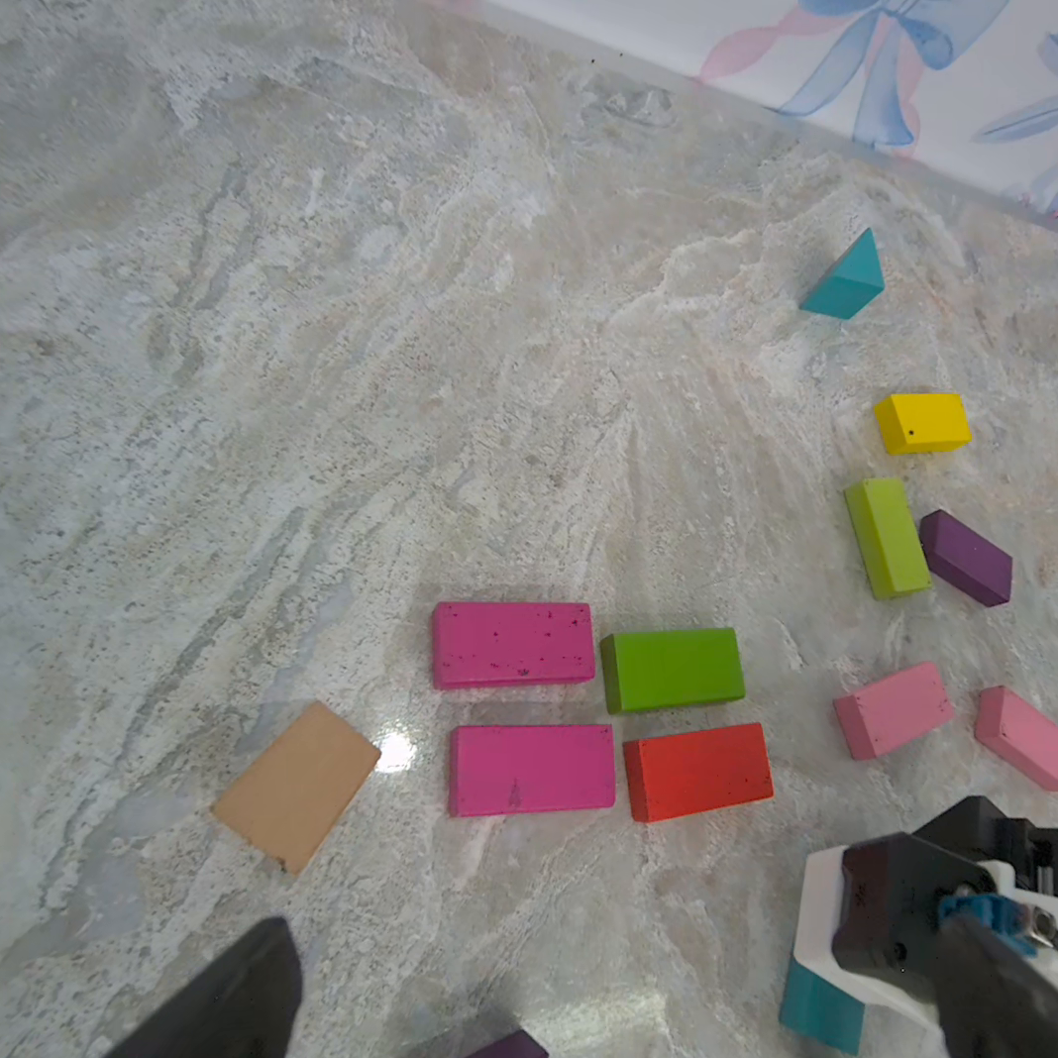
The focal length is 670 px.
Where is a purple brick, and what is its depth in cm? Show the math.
Position in the image: (962, 557)
Edges: (919, 529), (1011, 590)
Size in the image = √((1011 − 919)² + (590 − 529)²) = 110 px
Real size ≈ 6.6 cm
Depth = focal length × real size ÷ size in the image = 670 × 6.6 ÷ 110 = 40.2 cm
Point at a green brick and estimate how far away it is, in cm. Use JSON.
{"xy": [678, 668], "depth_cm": 27.7}
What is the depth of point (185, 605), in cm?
22.2
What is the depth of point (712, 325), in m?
0.36
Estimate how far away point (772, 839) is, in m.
0.29
